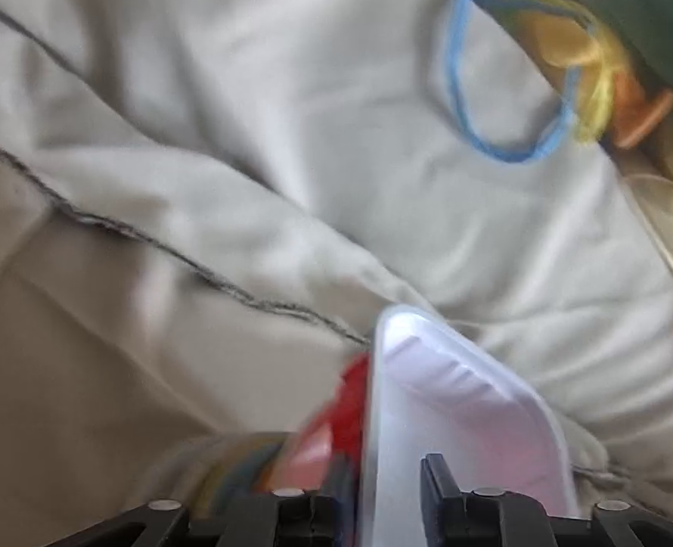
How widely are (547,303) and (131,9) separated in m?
0.499

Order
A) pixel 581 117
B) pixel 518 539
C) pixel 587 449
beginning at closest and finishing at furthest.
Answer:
pixel 518 539 → pixel 581 117 → pixel 587 449

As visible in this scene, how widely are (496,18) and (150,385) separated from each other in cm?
44.1

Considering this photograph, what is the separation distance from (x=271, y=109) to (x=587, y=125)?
291 mm

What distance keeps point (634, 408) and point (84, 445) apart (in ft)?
2.251

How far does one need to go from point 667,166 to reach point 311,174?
0.371 meters

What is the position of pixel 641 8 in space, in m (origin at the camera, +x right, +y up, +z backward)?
(0.297, 0.276, -0.466)

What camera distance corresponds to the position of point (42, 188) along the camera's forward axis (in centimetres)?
35.8

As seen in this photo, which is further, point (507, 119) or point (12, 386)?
point (507, 119)

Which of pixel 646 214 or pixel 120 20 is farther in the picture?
pixel 646 214

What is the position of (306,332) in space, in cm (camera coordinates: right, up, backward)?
(-2.4, -4.6, -44.4)

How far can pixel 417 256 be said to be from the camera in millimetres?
554

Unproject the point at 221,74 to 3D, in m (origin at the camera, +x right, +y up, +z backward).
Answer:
(-0.094, 0.161, -0.433)

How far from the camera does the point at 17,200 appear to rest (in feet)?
1.113

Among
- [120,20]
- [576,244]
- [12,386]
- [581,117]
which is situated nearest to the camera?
[12,386]

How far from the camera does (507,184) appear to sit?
0.517 m

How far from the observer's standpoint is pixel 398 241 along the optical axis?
546 millimetres

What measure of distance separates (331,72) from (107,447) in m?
0.342

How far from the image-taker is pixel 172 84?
43.9 centimetres

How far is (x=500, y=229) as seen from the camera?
539 mm

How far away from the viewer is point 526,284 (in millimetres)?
566

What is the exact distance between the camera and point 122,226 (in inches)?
14.88

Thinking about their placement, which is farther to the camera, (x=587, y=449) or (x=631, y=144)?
(x=587, y=449)
